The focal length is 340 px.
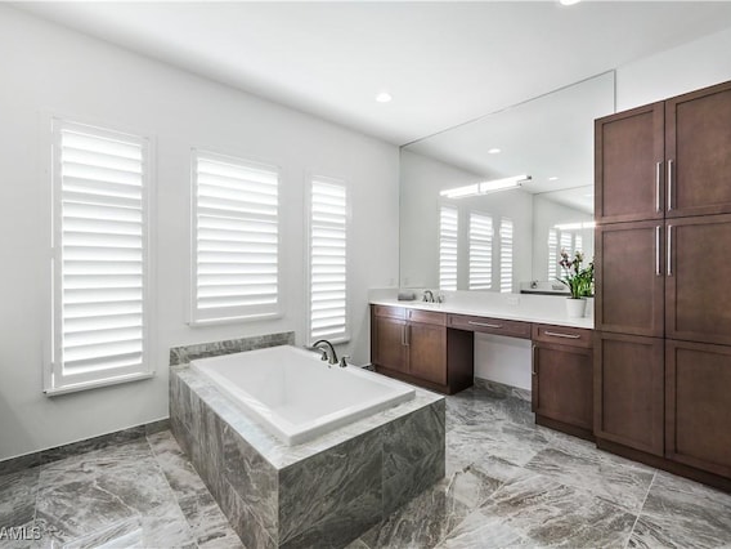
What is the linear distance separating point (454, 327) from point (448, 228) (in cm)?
121

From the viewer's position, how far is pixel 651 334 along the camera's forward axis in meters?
2.18

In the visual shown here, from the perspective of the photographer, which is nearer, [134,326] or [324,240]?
[134,326]

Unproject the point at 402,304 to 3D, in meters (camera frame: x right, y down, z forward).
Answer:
(0.41, 0.34, 3.84)

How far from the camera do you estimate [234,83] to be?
2.93 m

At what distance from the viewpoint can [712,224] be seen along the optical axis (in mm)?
1972

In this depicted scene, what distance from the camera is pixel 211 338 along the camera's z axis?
9.49ft

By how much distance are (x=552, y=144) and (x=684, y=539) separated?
2824 millimetres

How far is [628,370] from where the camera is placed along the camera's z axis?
2273 millimetres

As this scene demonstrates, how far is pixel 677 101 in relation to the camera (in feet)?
6.82

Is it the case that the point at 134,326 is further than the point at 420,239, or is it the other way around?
the point at 420,239

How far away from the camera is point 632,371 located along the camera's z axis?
226cm

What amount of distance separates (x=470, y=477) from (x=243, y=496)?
4.32 feet

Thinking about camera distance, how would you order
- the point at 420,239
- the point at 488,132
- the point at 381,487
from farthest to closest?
the point at 420,239 → the point at 488,132 → the point at 381,487

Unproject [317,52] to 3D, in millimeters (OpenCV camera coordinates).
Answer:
(-349, -1606, 2490)

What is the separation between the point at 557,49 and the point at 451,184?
162 cm

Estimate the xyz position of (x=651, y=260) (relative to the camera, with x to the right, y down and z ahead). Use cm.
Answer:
(180, -9, 218)

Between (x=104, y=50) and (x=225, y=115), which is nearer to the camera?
(x=104, y=50)

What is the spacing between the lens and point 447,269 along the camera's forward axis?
13.0 feet

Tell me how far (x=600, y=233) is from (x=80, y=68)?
12.2 ft

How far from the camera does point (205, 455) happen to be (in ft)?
6.63

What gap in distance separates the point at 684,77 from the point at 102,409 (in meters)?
4.65

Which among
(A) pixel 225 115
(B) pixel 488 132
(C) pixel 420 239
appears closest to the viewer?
(A) pixel 225 115
